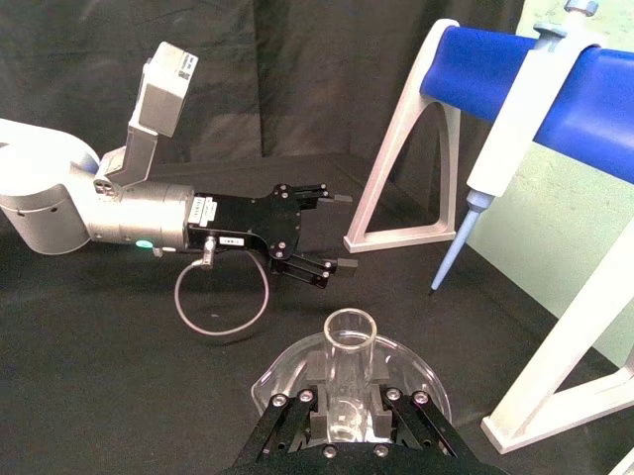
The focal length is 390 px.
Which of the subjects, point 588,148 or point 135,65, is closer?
point 588,148

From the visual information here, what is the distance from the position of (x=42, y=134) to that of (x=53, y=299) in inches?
6.89

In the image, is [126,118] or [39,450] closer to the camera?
[39,450]

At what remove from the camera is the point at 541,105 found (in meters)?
0.270

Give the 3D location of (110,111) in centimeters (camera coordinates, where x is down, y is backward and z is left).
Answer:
(-21.5, -65.6, 34.8)

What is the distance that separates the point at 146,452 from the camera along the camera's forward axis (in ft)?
0.924

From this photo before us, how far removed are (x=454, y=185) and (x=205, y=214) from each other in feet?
1.085

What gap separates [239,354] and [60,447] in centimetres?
14.6

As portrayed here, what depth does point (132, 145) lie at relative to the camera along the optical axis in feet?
0.872

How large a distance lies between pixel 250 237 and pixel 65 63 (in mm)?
502

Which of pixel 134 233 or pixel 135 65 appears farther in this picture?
pixel 135 65

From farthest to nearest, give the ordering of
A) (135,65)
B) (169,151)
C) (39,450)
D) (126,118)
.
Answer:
(169,151), (126,118), (135,65), (39,450)

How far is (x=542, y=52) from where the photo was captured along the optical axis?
0.260 m

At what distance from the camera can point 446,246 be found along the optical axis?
1.787 ft

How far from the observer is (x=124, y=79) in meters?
0.634

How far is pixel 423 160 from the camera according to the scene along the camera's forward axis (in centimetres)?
87.8

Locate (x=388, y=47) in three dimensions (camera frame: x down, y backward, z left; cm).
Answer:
(-35.9, -73.1, -13.7)

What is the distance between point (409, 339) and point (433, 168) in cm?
59.4

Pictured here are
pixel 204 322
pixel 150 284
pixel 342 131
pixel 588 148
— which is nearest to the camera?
pixel 588 148

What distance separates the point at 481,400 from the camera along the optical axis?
0.341 metres

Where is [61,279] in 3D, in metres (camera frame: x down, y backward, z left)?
(0.046, -0.431, 0.283)

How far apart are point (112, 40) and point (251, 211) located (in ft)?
1.501

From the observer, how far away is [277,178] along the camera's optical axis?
2.295 feet
